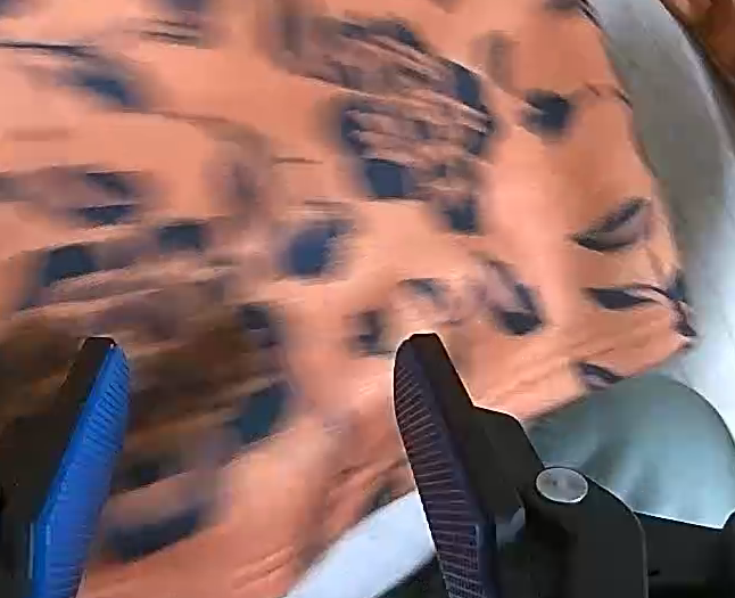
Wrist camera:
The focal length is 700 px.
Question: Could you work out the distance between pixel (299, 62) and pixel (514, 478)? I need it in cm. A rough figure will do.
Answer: 11 cm

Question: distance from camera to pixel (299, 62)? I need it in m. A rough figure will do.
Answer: 0.15 m

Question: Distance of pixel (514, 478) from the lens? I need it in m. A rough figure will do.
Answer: 0.09 m

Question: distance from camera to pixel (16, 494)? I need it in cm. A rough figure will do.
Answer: 7 cm

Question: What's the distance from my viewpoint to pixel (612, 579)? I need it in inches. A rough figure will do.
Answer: 3 in

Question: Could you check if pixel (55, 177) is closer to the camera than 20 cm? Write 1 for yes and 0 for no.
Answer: 1

